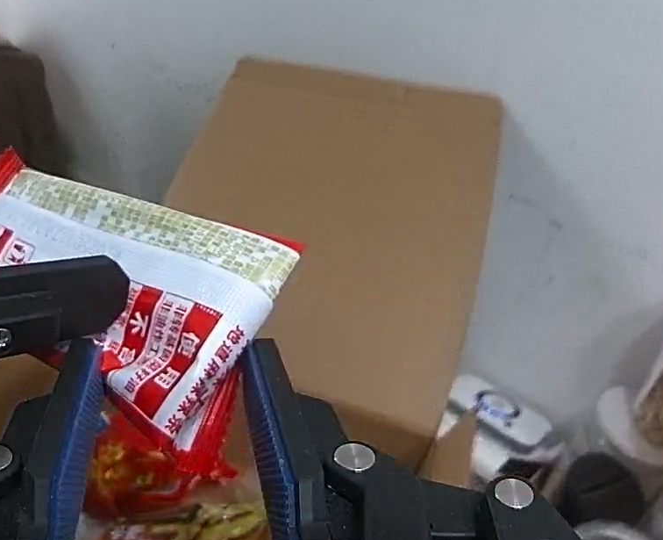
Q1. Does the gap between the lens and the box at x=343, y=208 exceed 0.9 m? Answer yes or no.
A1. No

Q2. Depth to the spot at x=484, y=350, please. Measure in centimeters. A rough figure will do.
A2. 46 cm

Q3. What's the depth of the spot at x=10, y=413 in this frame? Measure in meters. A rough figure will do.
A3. 0.26 m

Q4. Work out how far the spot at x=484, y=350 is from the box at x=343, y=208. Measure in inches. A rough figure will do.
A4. 8 in

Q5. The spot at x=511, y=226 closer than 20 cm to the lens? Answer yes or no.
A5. No

